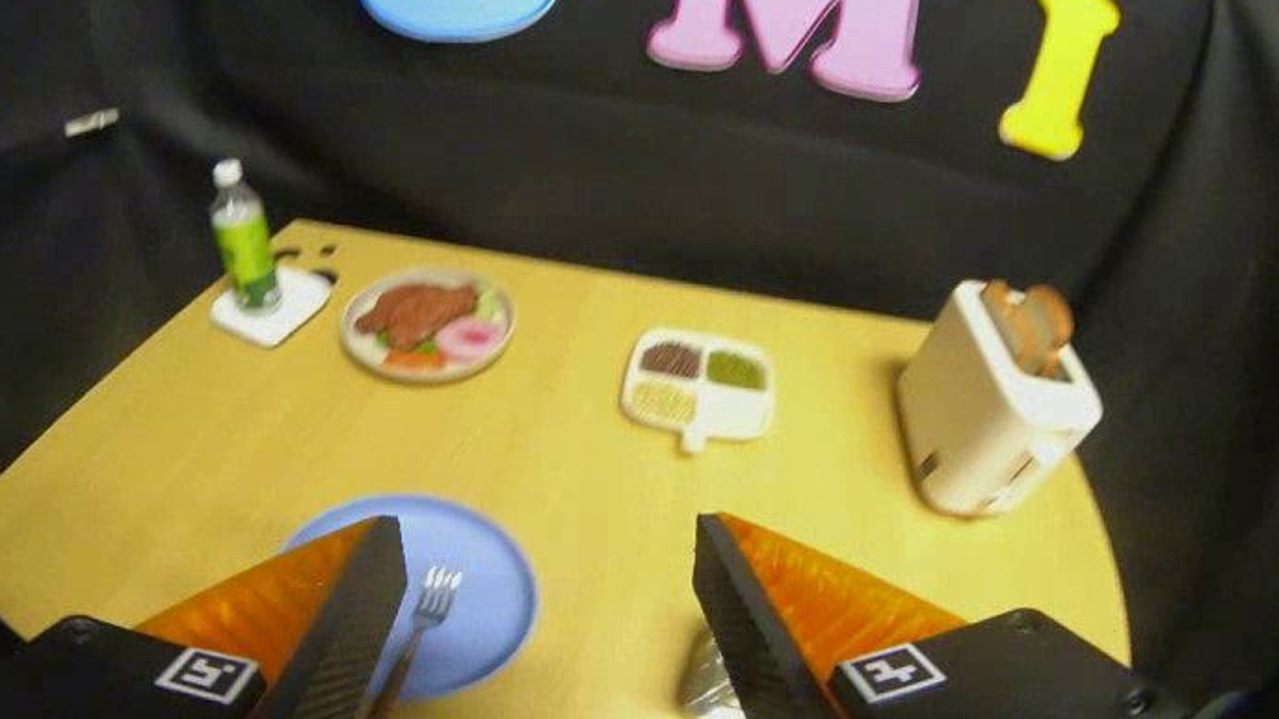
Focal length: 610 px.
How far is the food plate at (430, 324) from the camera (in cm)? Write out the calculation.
Physical size ~ 20.9 cm
Edges: (341, 326), (514, 326)
Size in pixels = 514 - 341 = 173 px
Distance = focal length * physical size / size in pixels = 610 * 20.9 / 173 = 73.7 cm
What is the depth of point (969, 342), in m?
0.487
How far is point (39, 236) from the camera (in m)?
0.759
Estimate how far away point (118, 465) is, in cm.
46.8
